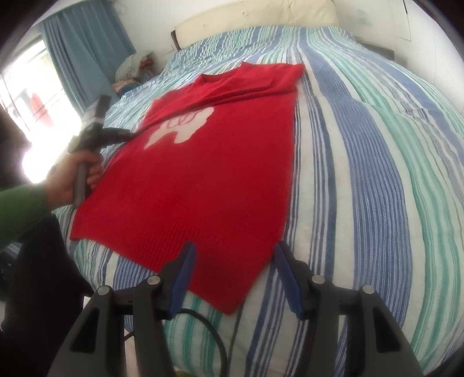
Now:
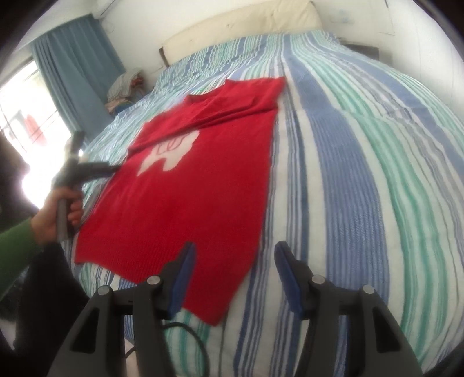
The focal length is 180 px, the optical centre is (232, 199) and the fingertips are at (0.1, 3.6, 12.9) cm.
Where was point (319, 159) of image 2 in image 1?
[343, 143]
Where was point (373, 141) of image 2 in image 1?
[394, 133]
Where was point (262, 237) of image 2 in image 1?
[287, 217]
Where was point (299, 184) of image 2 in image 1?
[325, 164]
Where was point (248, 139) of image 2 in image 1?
[267, 117]
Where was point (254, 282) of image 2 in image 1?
[277, 265]
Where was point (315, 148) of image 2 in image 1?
[339, 132]
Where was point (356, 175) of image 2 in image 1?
[380, 163]
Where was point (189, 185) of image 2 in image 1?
[204, 158]
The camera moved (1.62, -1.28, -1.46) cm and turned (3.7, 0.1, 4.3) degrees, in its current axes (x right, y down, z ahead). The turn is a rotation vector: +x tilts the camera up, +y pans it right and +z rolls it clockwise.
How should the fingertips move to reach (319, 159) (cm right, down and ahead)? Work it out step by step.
Same point in image 1: (343, 143)
Lens distortion: too large to triangulate
Depth by eye ≈ 16.3 cm
Right of the camera ≈ 8.7 cm
Down from the camera ≈ -4.0 cm
Offset = (right, down, depth) - fingertips = (8.7, -4.0, 16.3) - (0.1, 3.6, 12.9) = (8.6, -7.6, 3.4) cm
Between the fingers? no
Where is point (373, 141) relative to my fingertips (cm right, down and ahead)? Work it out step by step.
Same point in image 1: (394, 133)
Lens distortion: too large to triangulate
Depth by eye ≈ 14.7 cm
Right of the camera ≈ 15.7 cm
Down from the camera ≈ -6.5 cm
Offset = (right, down, depth) - fingertips = (15.7, -6.5, 14.7) - (0.1, 3.6, 12.9) = (15.6, -10.1, 1.8) cm
Between the fingers? no
